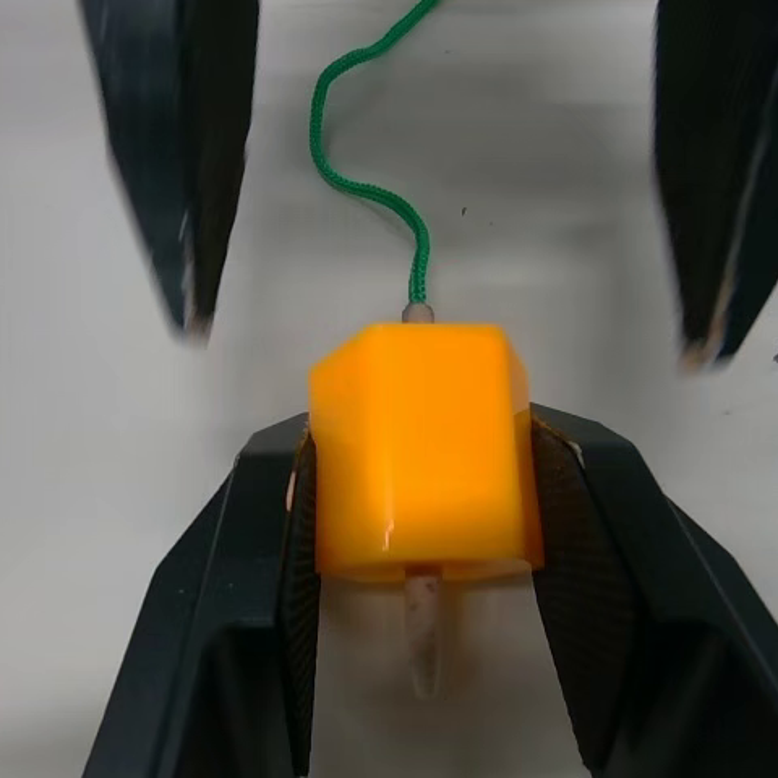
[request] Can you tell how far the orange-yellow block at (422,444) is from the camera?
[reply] 3.0 in, roughly.
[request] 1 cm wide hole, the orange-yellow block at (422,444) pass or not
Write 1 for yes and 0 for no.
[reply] 0
